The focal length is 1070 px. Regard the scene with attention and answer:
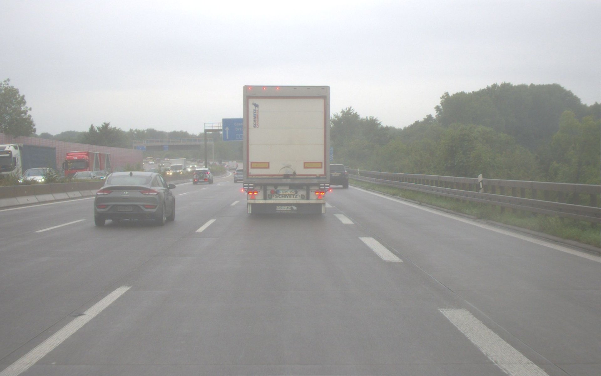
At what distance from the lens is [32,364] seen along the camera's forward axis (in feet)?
27.5

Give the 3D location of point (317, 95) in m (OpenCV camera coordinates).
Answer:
(0.54, -2.53, 30.97)

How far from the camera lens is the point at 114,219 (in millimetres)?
25825

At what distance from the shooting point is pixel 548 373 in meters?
8.21

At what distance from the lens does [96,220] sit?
26142 millimetres

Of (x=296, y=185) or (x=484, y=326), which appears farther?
(x=296, y=185)

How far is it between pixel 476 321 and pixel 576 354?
1.99 metres

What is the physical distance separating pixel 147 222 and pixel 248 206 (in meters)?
5.35

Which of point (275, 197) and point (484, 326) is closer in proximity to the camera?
point (484, 326)

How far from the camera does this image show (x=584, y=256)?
743 inches

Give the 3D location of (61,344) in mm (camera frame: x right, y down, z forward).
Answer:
(-2077, 1391, 9403)

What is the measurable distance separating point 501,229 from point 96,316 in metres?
17.4

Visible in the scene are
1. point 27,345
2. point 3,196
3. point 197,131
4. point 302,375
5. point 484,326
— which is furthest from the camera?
point 3,196

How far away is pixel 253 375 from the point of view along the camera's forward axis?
8.01 m

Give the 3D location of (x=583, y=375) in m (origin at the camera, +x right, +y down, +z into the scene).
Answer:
(2.14, 1.43, 8.08)

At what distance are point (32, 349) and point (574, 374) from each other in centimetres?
442

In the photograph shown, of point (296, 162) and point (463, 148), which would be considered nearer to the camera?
point (296, 162)

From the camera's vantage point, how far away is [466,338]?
31.9 feet

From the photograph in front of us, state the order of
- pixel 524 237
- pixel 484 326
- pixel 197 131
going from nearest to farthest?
pixel 484 326 < pixel 524 237 < pixel 197 131

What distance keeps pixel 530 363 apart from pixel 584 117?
31.4 meters

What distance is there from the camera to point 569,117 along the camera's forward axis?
38.6 meters

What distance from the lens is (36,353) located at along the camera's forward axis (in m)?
8.79

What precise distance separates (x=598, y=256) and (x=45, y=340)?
39.3 ft
